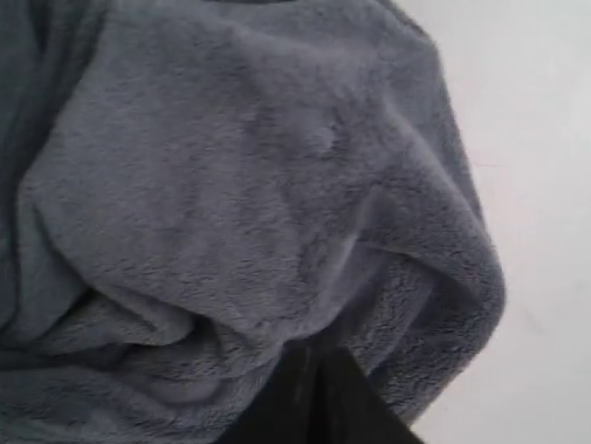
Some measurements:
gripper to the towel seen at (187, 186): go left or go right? left
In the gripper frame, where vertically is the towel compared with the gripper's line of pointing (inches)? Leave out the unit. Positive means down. -1.2
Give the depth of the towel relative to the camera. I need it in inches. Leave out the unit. 7.2
